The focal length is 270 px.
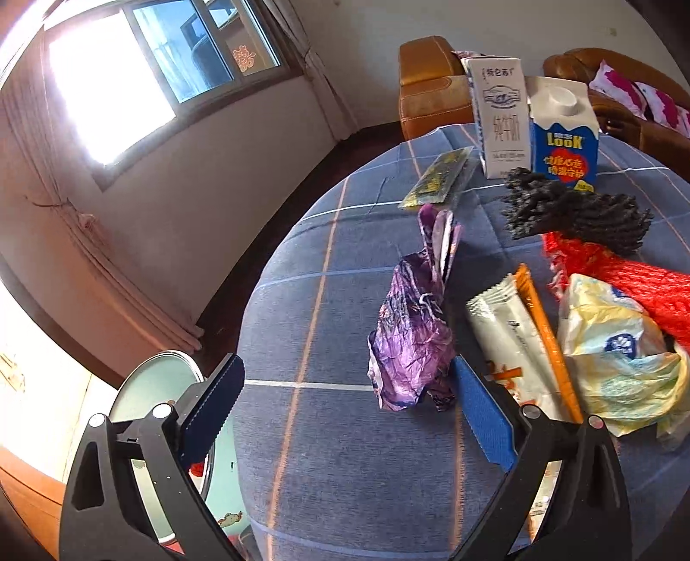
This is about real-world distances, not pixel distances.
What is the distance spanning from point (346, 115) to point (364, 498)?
8.345ft

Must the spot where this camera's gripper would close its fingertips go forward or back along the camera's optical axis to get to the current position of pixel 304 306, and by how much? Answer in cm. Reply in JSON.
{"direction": "forward", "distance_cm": 6.4}

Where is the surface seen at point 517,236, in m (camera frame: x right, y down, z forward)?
(0.098, -0.027, 0.127)

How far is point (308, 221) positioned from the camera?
0.907 ft

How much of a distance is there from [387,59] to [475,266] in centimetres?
244.4

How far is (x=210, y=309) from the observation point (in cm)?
119.2

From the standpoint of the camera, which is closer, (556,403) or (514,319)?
(556,403)

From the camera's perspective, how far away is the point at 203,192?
1.128 meters

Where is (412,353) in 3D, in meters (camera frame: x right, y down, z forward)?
(0.028, 0.029, 0.106)

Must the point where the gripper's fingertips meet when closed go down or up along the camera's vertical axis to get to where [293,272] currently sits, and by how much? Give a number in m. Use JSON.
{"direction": "up", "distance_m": 0.044}

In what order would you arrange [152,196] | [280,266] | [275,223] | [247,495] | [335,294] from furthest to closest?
1. [275,223]
2. [152,196]
3. [280,266]
4. [335,294]
5. [247,495]

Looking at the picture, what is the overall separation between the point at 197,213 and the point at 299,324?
1.205m

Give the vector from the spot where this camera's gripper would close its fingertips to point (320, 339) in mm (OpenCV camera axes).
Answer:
(-16, 1, 38)

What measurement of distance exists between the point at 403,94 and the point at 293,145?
1065 millimetres

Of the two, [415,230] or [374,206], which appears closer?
[415,230]

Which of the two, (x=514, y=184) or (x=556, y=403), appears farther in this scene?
(x=514, y=184)

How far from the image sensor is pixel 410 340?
108mm

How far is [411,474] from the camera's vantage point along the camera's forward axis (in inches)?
3.85

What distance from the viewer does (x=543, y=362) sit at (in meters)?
0.099

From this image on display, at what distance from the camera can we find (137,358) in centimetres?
80.6

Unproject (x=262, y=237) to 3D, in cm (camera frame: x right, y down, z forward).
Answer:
(-48.2, -26.9, 148.8)

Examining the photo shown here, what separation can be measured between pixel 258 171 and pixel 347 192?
1386mm

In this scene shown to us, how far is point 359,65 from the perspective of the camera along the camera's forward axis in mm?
1755

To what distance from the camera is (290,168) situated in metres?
1.698

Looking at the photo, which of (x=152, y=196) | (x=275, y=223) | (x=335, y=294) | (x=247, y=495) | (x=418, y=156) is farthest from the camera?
(x=275, y=223)

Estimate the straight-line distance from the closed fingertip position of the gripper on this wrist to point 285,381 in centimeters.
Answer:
5.1

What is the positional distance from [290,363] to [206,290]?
1.206 m
